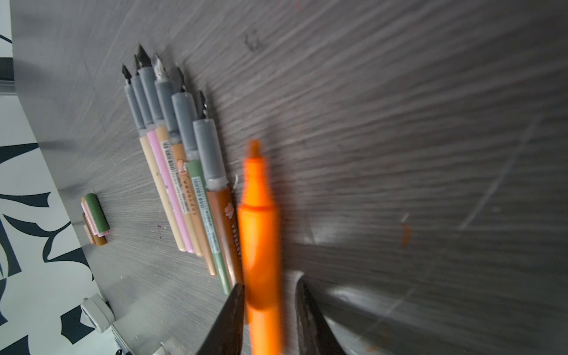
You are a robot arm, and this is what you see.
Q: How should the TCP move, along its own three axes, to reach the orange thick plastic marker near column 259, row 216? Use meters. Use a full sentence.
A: The TCP reaches the orange thick plastic marker after a tool-frame translation of 0.004 meters left, 0.038 meters up and 0.005 meters forward.
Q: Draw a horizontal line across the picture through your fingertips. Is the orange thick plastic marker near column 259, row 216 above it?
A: Yes.
